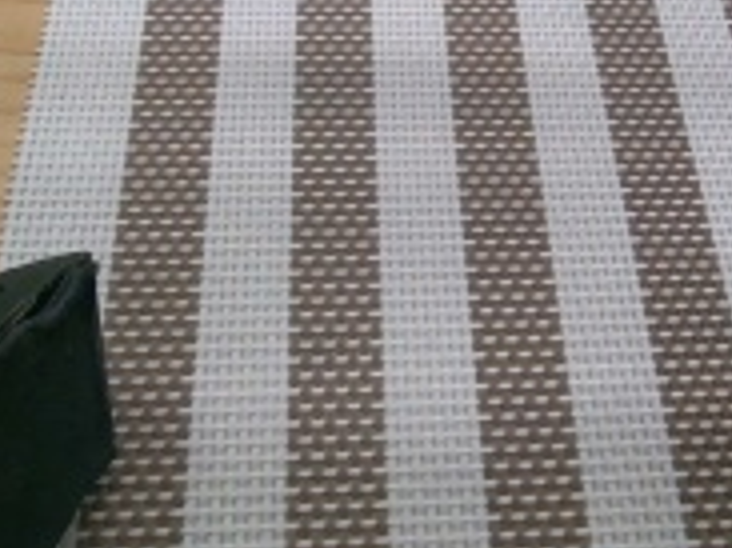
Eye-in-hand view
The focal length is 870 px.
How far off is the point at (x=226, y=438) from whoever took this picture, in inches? Approximately 4.1 in.
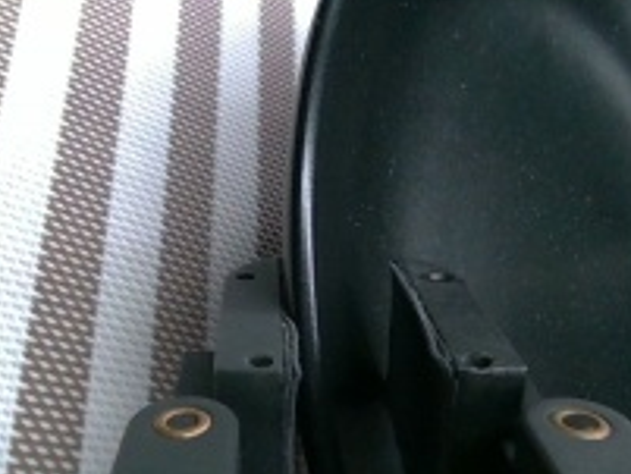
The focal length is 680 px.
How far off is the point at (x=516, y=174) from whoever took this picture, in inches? Approximately 7.2 in.
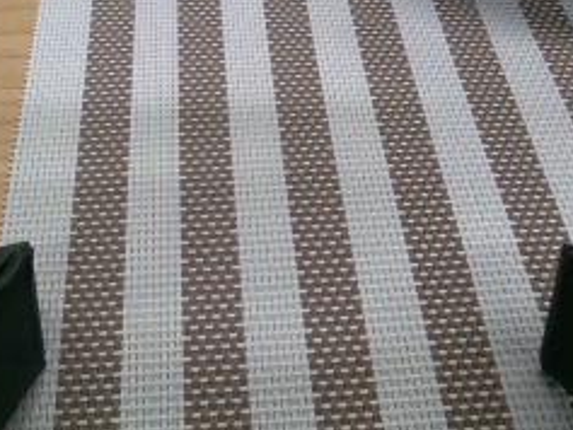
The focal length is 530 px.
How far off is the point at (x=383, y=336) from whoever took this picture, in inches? Approximately 3.9 in.
